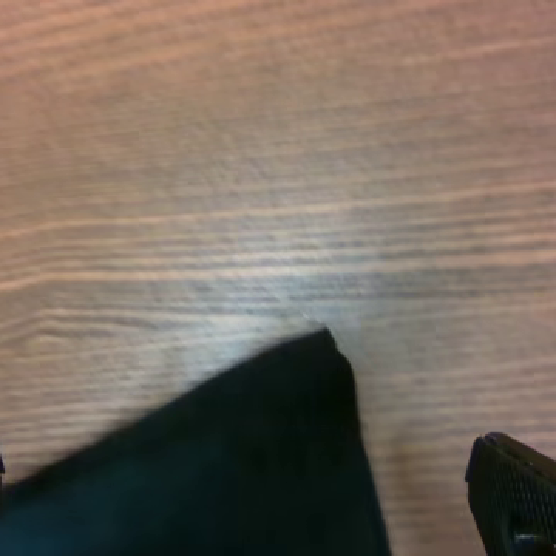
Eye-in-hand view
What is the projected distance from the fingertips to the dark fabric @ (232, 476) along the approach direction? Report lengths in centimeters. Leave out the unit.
5.2
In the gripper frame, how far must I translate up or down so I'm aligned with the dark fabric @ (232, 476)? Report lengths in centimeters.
down 5.9
